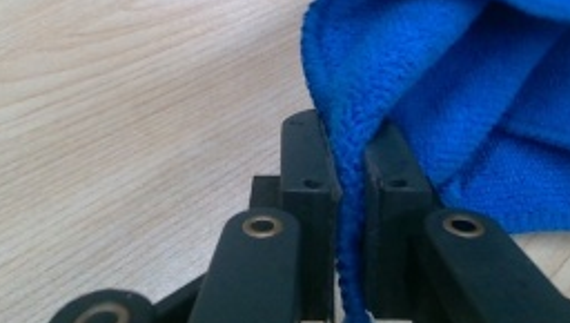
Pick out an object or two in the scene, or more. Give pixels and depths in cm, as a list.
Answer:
- cloth (548, 12): 9.4 cm

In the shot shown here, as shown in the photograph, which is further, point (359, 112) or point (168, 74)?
point (168, 74)

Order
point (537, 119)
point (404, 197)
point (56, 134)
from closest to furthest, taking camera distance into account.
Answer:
1. point (404, 197)
2. point (537, 119)
3. point (56, 134)

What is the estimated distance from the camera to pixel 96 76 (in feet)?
0.52

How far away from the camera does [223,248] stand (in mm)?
68

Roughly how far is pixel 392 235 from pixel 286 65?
9.8 centimetres

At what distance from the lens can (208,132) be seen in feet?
0.49

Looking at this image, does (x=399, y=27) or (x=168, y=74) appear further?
(x=168, y=74)

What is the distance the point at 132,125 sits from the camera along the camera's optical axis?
15.0cm

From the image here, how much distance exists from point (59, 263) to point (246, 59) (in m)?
0.09

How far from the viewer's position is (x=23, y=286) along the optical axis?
126 mm

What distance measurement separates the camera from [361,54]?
0.10 meters

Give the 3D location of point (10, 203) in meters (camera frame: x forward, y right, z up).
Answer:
(0.136, -0.077, -0.012)

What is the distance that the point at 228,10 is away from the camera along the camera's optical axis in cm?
17.5

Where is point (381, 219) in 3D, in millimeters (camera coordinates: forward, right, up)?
(77, 15, -9)

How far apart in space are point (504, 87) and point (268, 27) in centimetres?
8.9

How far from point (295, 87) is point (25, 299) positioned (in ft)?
0.32

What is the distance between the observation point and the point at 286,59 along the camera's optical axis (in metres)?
0.17
